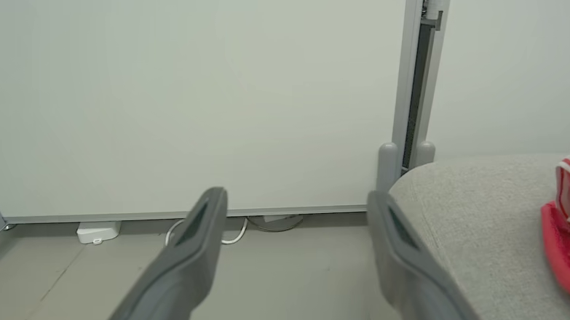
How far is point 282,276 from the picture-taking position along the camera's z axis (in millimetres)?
762

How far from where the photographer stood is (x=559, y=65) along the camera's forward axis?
2.185ft

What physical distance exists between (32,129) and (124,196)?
0.232 m

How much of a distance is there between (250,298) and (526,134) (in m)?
0.685

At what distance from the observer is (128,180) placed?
0.824m

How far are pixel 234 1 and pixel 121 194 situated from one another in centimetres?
50.7

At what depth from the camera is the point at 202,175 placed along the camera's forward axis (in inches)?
32.01

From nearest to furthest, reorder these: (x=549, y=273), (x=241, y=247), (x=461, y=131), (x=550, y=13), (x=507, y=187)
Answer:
(x=549, y=273) < (x=507, y=187) < (x=550, y=13) < (x=461, y=131) < (x=241, y=247)

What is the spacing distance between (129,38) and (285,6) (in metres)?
0.295

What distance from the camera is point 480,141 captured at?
29.72 inches

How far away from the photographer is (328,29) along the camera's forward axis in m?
0.659

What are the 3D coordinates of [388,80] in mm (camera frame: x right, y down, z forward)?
(203, -157, 698)

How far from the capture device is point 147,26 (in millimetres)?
668

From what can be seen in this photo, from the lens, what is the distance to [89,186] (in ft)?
2.740

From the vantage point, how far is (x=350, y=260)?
2.610 ft

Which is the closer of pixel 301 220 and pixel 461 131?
pixel 461 131

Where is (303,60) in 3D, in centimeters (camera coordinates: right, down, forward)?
(3.6, -18.9, 68.6)

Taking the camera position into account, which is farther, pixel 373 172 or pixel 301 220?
pixel 301 220

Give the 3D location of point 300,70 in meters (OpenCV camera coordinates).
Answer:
(0.030, -0.172, 0.695)

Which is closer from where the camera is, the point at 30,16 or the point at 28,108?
the point at 30,16

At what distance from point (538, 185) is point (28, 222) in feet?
3.493

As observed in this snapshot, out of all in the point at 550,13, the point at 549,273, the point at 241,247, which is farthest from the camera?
the point at 241,247

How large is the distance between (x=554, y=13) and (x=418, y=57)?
24.7 centimetres
